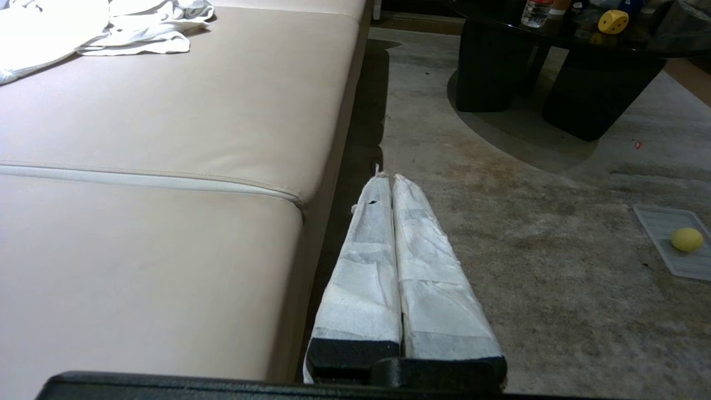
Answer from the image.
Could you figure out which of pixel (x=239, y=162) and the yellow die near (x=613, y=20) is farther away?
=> the yellow die near (x=613, y=20)
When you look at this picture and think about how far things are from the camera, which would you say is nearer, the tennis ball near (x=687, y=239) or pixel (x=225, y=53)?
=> pixel (x=225, y=53)
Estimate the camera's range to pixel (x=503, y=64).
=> about 132.6 centimeters
